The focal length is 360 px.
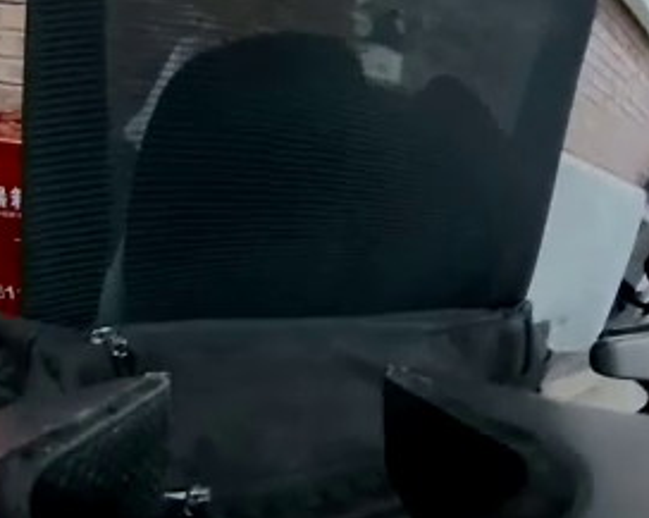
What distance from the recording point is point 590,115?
129.6cm

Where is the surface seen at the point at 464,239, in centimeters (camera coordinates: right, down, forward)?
(11.4, -1.4, 29.1)

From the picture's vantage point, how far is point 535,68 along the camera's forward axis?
0.924 ft

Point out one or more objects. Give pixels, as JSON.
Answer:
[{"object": "black bag", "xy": [294, 395]}]

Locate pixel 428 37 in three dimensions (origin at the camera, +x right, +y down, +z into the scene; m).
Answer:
(0.078, -0.154, 0.225)

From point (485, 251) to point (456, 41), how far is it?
17.4cm

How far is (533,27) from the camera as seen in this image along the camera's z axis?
26.9 centimetres

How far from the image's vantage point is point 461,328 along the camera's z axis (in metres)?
0.233

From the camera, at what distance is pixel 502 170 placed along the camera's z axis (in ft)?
0.958

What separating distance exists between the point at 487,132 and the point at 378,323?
0.599ft

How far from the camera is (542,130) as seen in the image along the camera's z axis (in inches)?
12.01

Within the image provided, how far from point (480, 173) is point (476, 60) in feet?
0.292

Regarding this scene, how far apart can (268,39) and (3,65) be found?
75.3 centimetres

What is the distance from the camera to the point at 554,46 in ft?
0.940

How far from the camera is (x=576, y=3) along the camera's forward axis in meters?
0.285
